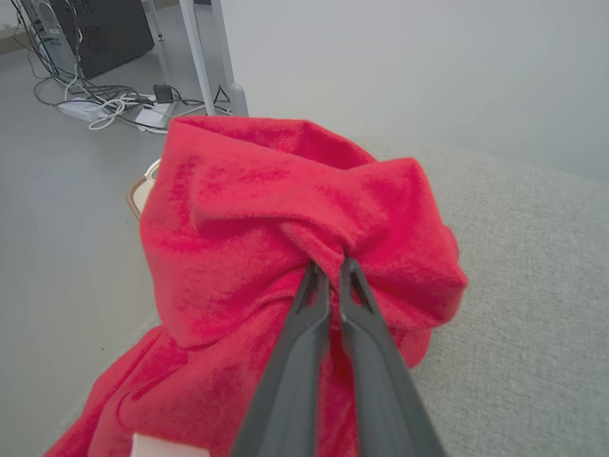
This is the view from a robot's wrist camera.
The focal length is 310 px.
**I'm wondering how far pixel (175,94) is from pixel (557,120). (in cm)**
They're about 143.6 centimetres apart.

**Which is nearer to the camera, would you say: pixel (104,120) or pixel (557,120)?**
Pixel (557,120) is the nearer one.

**What's the distance from my viewpoint to pixel (540,358)? (in cm)**
14.9 centimetres or so.

**what is distance of pixel (410,33) to the camera
(in cm)**
About 54.5 centimetres.

**I want to know how far pixel (490,121) is from the camera. (in cm)**
Estimated at 56.2 centimetres.

**How far back from the lens is pixel (288,16)? (in cm)**
Roughly 64.0 centimetres.

